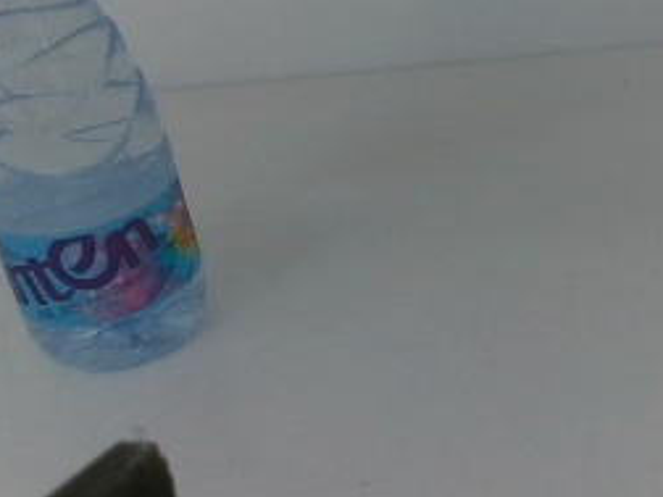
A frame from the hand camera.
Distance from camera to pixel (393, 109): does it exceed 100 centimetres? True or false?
false

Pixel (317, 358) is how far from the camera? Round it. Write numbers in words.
forty-two centimetres

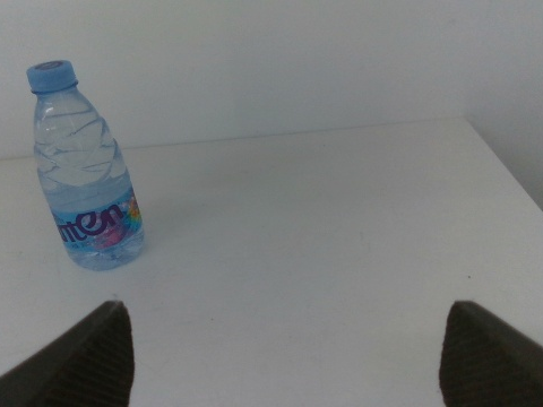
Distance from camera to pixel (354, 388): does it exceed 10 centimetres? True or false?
true

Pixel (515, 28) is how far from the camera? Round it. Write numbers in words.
fifty-eight centimetres

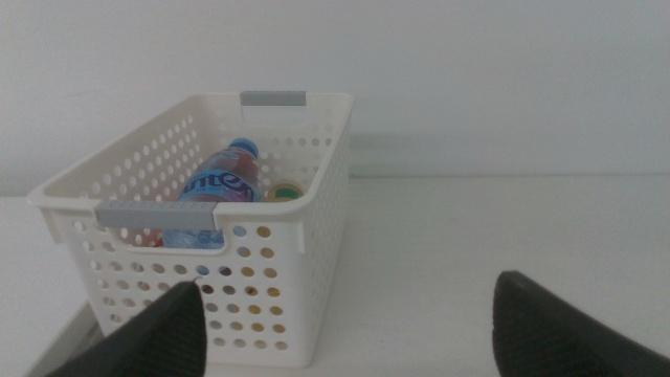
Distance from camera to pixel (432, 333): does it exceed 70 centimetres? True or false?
false

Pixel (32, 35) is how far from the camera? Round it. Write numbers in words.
fifty-eight centimetres

